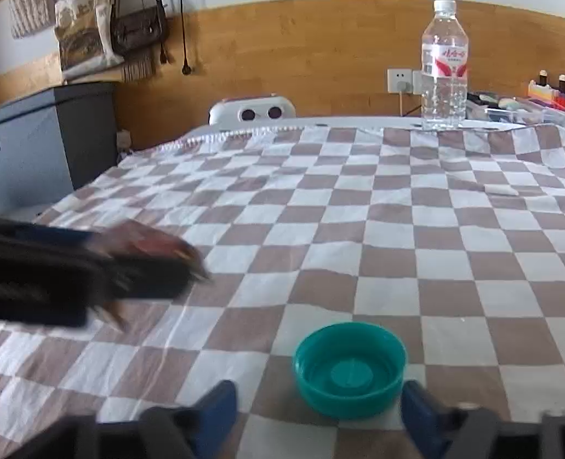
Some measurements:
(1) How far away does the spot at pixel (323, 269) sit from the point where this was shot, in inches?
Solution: Roughly 10.8 inches.
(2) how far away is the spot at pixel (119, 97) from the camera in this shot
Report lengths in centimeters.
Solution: The camera is 148.8 centimeters from the spot at pixel (119, 97).
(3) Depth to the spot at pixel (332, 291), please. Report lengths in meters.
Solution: That's 0.249 meters.
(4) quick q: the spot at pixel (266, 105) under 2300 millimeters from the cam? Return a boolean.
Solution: true
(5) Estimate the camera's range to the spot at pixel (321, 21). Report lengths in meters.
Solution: Roughly 1.289 meters.
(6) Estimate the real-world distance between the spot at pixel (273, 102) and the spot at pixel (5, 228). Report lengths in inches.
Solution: Looks like 40.6 inches.
